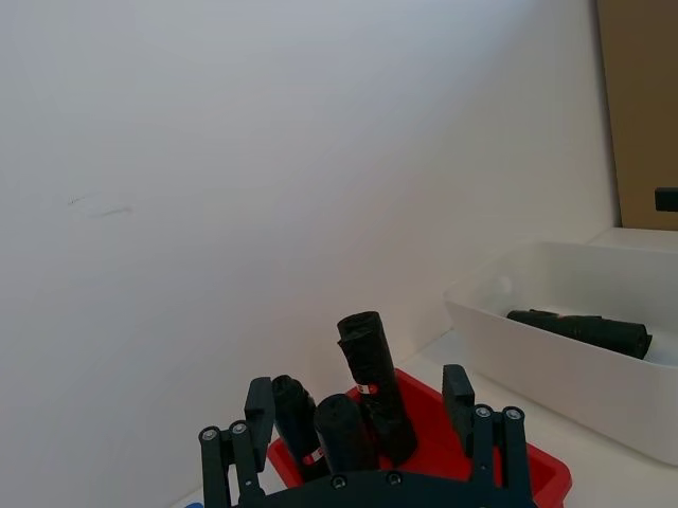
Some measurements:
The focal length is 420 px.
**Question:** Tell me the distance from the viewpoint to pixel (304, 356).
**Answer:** 0.558 meters

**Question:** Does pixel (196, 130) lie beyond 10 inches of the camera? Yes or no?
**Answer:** yes

